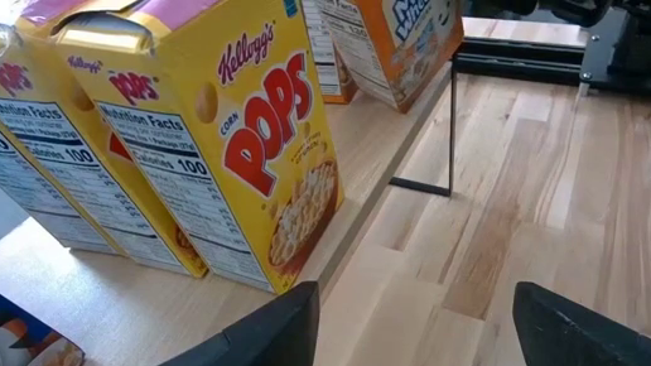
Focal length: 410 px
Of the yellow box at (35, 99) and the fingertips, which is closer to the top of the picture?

The yellow box at (35, 99)

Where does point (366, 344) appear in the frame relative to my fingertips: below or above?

Below

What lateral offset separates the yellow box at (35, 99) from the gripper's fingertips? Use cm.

Left: 12.4 centimetres

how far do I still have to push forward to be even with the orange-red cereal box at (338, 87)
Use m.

About 0.207 metres

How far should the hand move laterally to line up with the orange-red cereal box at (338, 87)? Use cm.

Left: 4.3 centimetres

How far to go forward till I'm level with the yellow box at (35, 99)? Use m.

About 0.042 metres

